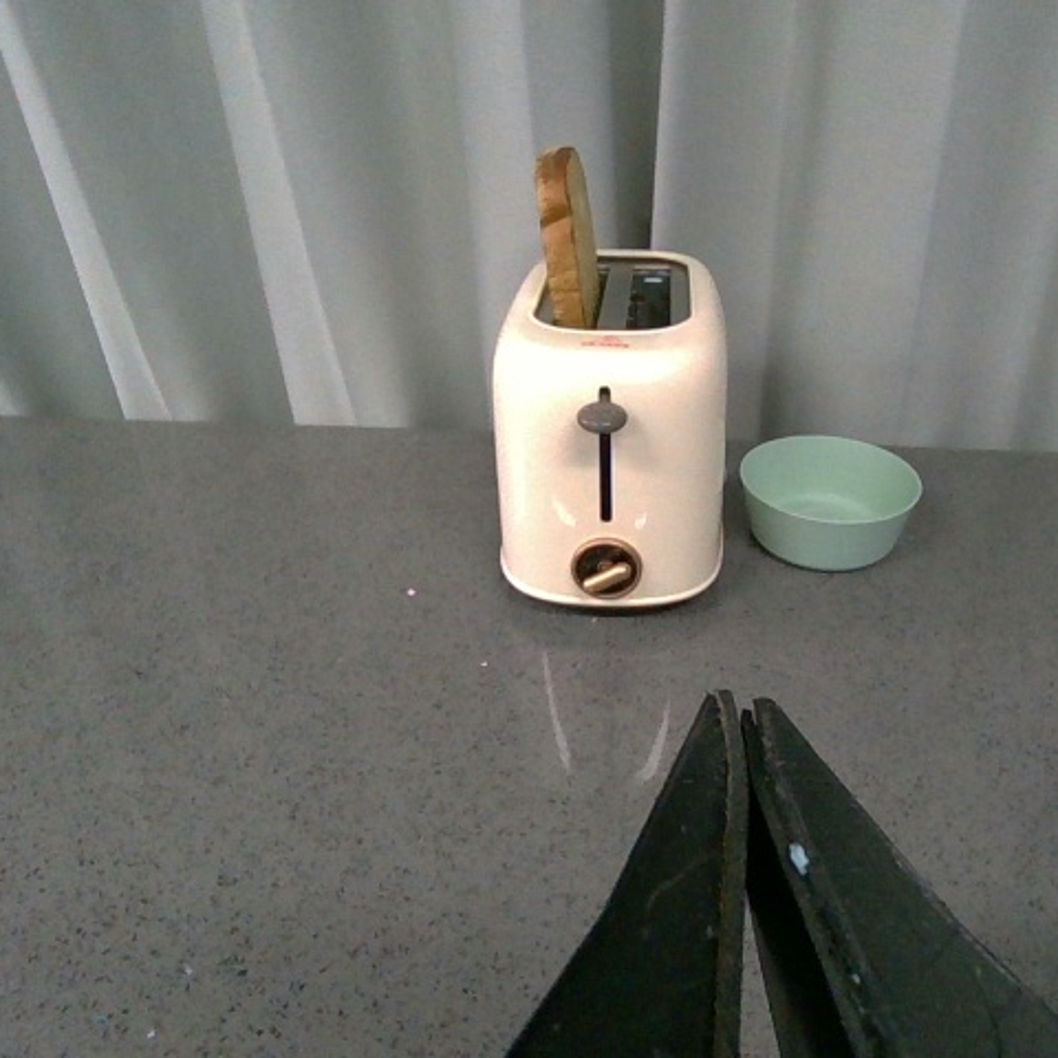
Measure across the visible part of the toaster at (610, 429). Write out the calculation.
True size ≈ 12.3 cm
Edge pixels: (494, 429), (724, 429)
Apparent size = 724 − 494 = 230 px
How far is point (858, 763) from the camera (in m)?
0.43
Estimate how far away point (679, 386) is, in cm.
44.6
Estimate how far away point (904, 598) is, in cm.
54.9
